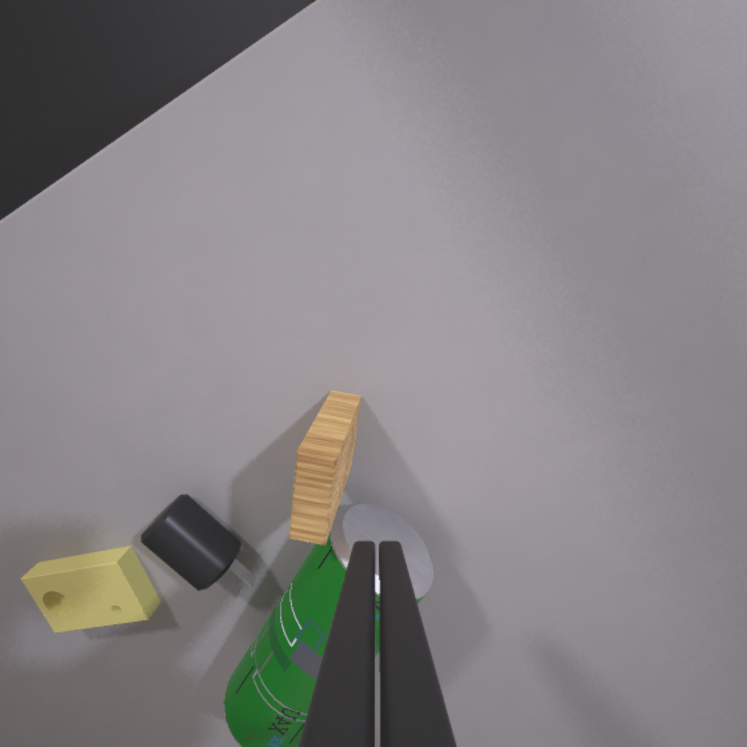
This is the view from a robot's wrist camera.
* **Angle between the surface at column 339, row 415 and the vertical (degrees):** 0
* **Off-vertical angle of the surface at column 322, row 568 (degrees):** 36
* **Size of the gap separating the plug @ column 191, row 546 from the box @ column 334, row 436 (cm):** 6.6
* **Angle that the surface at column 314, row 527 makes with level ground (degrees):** 0
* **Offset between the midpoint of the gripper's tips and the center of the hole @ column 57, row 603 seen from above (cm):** 22.7
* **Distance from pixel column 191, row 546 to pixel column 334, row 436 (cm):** 10.8
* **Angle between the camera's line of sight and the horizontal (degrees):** 69
